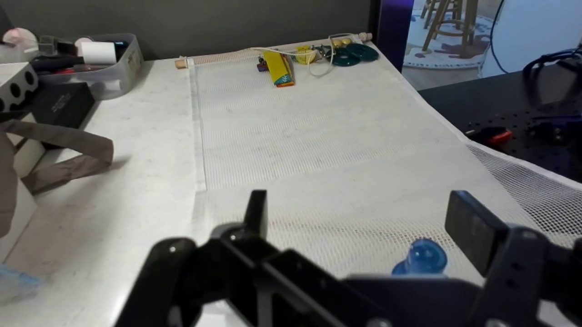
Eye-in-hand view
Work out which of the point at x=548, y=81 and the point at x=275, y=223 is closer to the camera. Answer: The point at x=275, y=223 is in front.
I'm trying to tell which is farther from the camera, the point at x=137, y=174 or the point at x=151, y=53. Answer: Looks like the point at x=151, y=53.
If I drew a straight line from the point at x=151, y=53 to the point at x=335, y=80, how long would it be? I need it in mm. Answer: Looks like 338 millimetres.
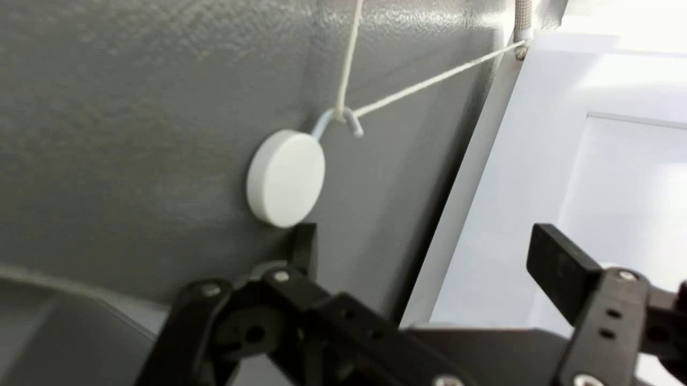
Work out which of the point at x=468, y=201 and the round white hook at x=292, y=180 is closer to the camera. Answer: The round white hook at x=292, y=180 is in front.
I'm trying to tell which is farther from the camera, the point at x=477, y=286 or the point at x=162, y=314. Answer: Looks like the point at x=477, y=286.
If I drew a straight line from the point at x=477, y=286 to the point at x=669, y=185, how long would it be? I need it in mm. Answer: Looks like 137 millimetres.
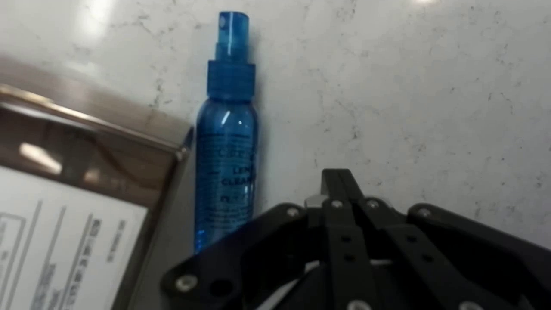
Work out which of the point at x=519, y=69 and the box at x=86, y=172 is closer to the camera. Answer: The box at x=86, y=172 is in front.
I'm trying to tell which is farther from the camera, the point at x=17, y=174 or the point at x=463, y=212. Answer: Looks like the point at x=463, y=212.
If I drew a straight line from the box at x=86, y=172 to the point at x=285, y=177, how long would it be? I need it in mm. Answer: Looks like 111 millimetres.
